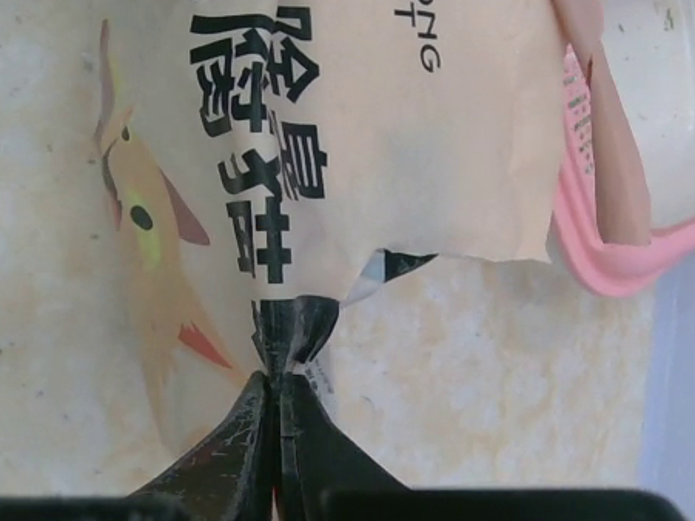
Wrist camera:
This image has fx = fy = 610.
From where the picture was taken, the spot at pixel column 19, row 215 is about 27.0 cm away.
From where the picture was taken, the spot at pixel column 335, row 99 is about 15.0 cm away.
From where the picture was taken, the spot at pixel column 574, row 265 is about 38.5 cm away.
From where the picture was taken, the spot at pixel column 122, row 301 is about 29.9 cm away.
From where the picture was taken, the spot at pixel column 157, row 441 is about 30.9 cm away.
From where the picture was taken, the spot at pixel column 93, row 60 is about 29.1 cm away.
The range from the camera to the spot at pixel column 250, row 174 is 14.3 cm.
